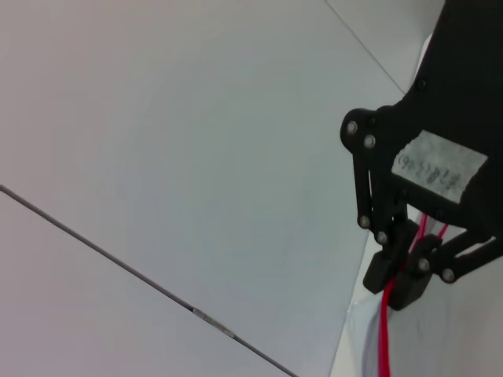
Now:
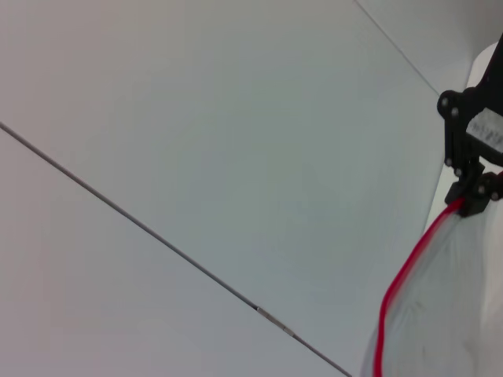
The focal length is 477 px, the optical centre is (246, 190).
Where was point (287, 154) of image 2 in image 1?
[228, 140]
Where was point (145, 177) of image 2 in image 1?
[60, 164]
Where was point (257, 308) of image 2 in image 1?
[193, 309]
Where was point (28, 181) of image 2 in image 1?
out of view
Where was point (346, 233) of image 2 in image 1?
[292, 225]
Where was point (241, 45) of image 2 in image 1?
[176, 18]
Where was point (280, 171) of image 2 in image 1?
[221, 158]
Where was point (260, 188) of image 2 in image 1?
[198, 176]
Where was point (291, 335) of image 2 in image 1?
[232, 337]
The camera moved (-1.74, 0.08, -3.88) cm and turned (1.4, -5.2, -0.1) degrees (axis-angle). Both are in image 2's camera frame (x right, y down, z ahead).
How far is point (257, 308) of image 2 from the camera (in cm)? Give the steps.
Same point in image 1: (193, 309)
Lens distortion: small
Without the rotation = (193, 309) rotated by (-1.4, 5.2, 0.1) degrees = (236, 321)
Disparity in x = 236 - 257 = -21 px
Pixels from centre = 236 - 246 = -10 px
Depth = (focal length * move right - pixels from centre * move ahead) / disparity = (477 * (-1.74) - (-10) * (-3.88)) / (-21) = (-829.98 - 38.8) / (-21) = -868.78 / (-21) = 41.4 cm
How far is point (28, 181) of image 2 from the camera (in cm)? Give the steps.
Same point in image 1: out of view, so can't triangulate
Estimated depth ≈ 33.8 cm
